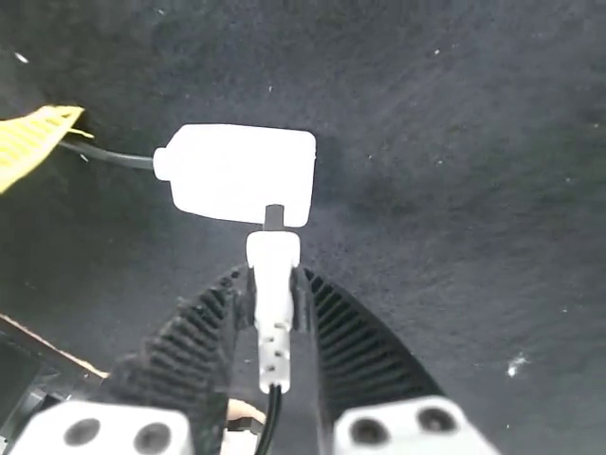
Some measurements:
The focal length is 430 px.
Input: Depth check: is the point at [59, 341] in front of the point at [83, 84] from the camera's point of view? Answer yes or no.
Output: no
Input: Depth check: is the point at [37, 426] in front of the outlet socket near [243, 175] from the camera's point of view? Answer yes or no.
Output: yes
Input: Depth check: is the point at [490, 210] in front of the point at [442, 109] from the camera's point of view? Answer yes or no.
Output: no
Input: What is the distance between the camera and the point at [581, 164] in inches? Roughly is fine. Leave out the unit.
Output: 6
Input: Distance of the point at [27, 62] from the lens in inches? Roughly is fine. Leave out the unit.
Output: 6
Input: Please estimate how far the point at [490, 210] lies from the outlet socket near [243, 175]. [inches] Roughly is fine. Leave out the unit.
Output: 4
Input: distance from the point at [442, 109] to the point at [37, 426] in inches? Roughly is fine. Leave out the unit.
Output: 5
